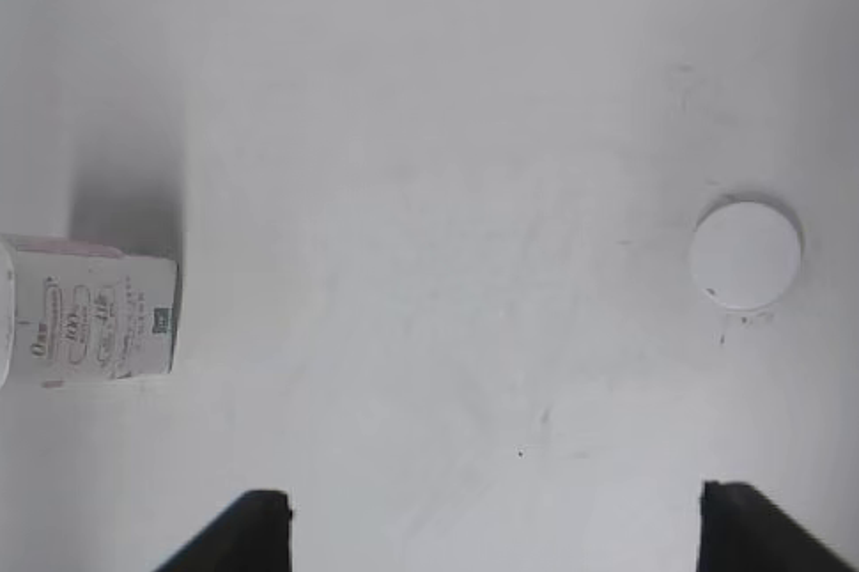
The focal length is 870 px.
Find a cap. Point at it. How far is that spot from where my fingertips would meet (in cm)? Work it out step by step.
Where the fingertips would meet: pixel (495, 551), depth ~ 12.1 cm
Cap: pixel (746, 252), depth ~ 31.7 cm
Ahead = object depth - fingertip depth = 31.7 - 12.1 = 19.6 cm
Right of the fingertips ~ 9.0 cm
Down from the fingertips ~ -6.8 cm
Distance = sqrt(ahead**2 + right**2 + down**2) = sqrt(19.6**2 + 9.0**2 + (-6.8)**2) = 22.6 cm
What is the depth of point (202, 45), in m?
0.38
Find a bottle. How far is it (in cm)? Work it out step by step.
Location: (48, 310)
Opposite edges: (55, 239), (55, 385)
Span in pixels = 385 - 239 = 146 px
Physical span ~ 5.5 cm
Distance = focal length * physical span / span in pixels = 870 * 5.5 / 146 = 32.8 cm
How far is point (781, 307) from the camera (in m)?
0.32
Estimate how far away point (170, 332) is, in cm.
39.2
